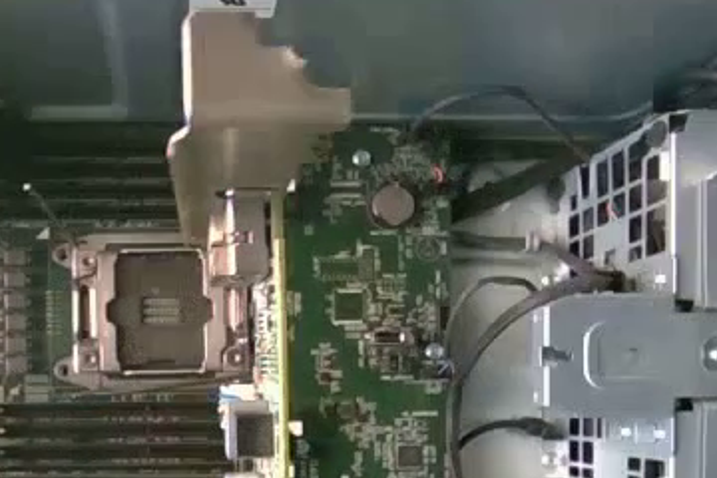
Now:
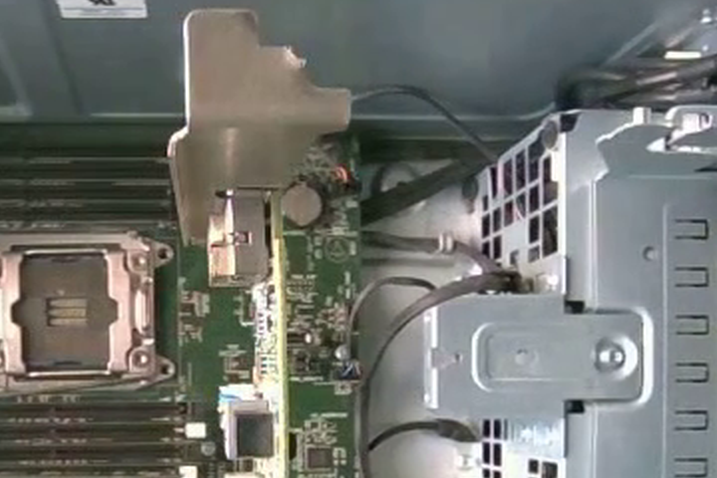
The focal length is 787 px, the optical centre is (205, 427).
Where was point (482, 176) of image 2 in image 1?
[570, 176]
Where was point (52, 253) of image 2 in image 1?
[147, 252]
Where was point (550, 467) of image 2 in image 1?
[656, 464]
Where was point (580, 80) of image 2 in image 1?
[685, 80]
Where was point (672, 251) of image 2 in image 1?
out of view
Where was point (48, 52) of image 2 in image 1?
[163, 52]
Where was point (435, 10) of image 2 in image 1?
[565, 12]
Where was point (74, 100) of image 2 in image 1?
[174, 100]
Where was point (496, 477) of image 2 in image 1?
[587, 474]
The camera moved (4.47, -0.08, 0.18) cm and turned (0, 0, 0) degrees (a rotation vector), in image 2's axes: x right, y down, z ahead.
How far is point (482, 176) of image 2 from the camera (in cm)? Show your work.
Same point in image 1: (570, 176)
Lens distortion: small
Without the rotation = (570, 176) rotated by (0, 0, 0) degrees = (570, 176)
Parallax in x = 570 - 482 = 88 px
Pixels from centre = 570 - 205 = 365 px
Depth = (focal length * move right - pixels from centre * move ahead) / parallax = (787 * 4.47 - 365 * 0.18) / 88 = (3517.89 - 65.7) / 88 = 3452.19 / 88 = 39.2 cm
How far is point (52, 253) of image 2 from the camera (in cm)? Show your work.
Same point in image 1: (147, 252)
Lens distortion: small
Without the rotation = (147, 252) rotated by (0, 0, 0) degrees = (147, 252)
Parallax in x = 147 - 52 = 95 px
Pixels from centre = 147 - 205 = -58 px
Depth = (focal length * move right - pixels from centre * move ahead) / parallax = (787 * 4.47 - (-58) * 0.18) / 95 = (3517.89 - (-10.44)) / 95 = 3528.33 / 95 = 37.1 cm
